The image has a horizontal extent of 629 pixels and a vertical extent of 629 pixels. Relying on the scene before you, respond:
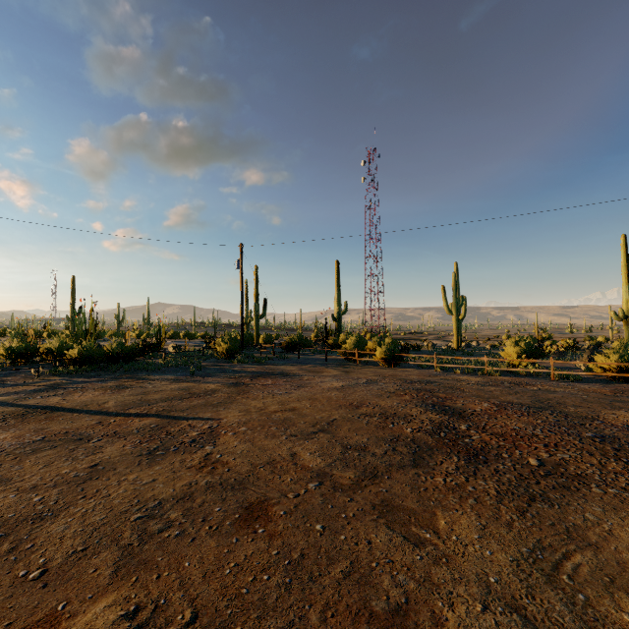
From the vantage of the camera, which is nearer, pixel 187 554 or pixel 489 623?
pixel 489 623

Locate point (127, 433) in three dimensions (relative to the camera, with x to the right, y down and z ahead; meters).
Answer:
(-3.87, 2.47, 6.50)

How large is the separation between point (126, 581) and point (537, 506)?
4305 mm

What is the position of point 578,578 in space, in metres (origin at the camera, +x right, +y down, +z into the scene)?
(2.23, 2.23, 2.66)

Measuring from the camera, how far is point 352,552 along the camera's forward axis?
116 inches

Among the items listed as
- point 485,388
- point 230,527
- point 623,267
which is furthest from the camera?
point 623,267

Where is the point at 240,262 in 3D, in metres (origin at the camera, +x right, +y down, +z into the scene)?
(-5.84, -4.06, 24.77)

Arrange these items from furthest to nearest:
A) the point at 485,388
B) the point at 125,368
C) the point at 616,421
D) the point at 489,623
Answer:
the point at 125,368, the point at 485,388, the point at 616,421, the point at 489,623

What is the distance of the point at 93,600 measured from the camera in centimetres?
252

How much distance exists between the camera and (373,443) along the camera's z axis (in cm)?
561

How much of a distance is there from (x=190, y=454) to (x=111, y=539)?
217cm

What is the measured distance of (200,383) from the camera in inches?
496

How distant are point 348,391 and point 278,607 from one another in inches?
314

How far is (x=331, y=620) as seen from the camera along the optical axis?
2262 mm

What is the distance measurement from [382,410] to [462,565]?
5.15 meters

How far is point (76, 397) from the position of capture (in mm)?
9969

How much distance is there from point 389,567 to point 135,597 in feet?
6.92

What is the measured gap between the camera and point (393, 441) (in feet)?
18.8

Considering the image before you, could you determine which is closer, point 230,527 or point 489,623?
point 489,623

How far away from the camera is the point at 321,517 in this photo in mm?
3514

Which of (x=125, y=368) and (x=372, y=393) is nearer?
(x=372, y=393)

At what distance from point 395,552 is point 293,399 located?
6535 millimetres

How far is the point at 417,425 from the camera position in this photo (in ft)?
21.7
